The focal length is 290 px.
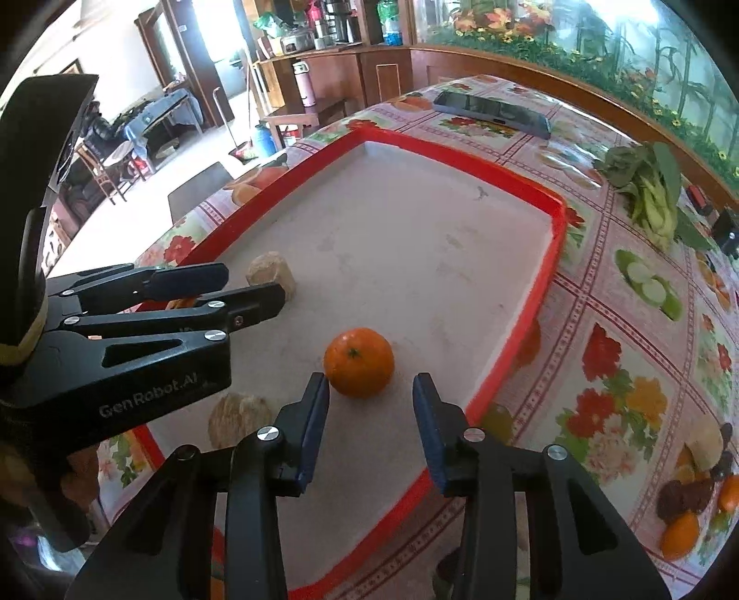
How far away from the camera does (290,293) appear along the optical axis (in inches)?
6.90

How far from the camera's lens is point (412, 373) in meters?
0.143

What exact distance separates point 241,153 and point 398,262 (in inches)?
87.20

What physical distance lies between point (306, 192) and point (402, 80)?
129.0 centimetres

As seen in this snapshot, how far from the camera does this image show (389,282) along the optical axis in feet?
0.570

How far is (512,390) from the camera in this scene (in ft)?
0.437

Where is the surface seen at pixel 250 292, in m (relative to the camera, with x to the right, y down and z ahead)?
(-0.054, -0.007, 0.124)

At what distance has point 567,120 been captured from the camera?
0.291 m

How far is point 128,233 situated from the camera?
173.5 centimetres

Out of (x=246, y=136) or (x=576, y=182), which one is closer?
(x=576, y=182)

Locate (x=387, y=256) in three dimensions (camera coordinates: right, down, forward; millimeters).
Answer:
(13, -34, 185)

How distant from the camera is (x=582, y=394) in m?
0.123

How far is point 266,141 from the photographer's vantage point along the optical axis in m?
1.400

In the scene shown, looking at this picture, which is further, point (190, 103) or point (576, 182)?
point (190, 103)

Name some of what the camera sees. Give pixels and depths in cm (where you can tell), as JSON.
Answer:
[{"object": "orange", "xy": [359, 361], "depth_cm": 12.2}, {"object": "flowered tablecloth", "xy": [623, 332]}]

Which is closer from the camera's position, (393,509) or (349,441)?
(393,509)

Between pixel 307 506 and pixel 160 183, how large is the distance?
3.191m

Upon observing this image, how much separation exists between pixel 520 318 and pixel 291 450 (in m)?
0.120
